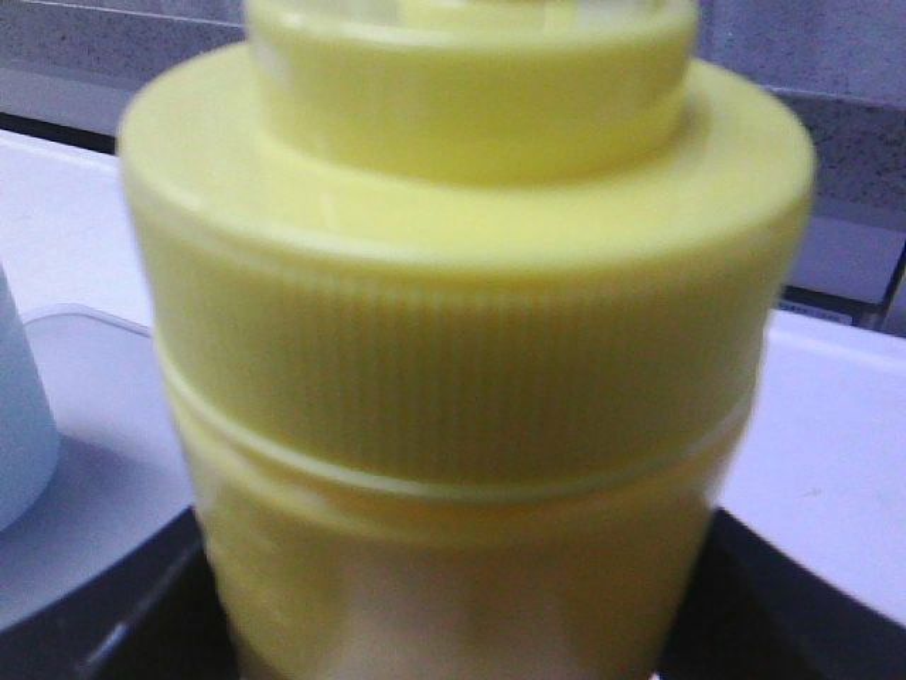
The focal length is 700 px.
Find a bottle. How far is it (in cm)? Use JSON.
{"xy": [470, 244], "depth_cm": 5.4}
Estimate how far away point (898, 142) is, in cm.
25.1
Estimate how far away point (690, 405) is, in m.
0.071
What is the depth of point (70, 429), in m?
0.214
